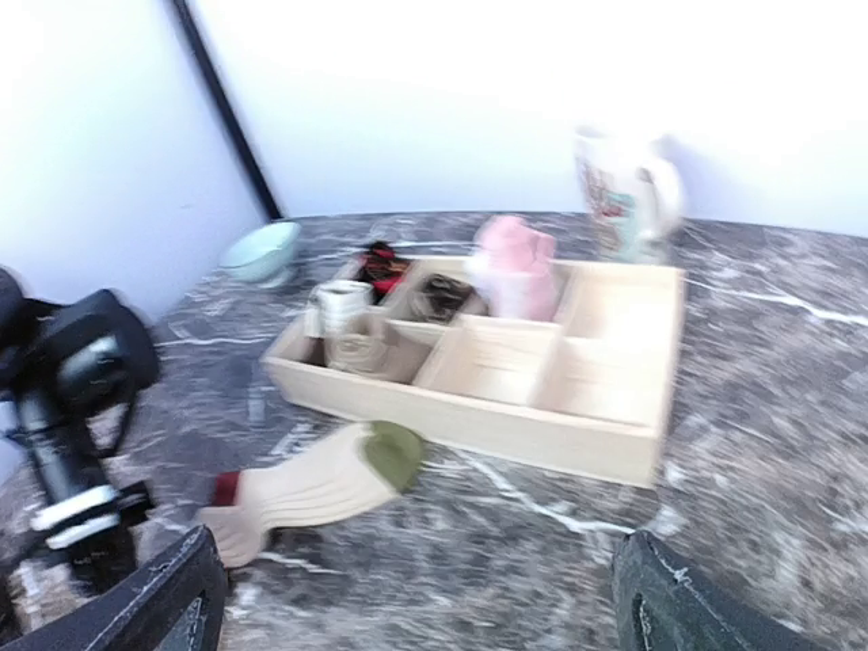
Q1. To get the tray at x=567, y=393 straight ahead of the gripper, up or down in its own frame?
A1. Down.

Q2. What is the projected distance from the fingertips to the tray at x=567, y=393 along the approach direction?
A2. 20.0 centimeters.

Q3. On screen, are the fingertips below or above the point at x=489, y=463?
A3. Below.

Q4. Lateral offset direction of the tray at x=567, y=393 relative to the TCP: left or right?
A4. Right.

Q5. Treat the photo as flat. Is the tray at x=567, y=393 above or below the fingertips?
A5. Above.

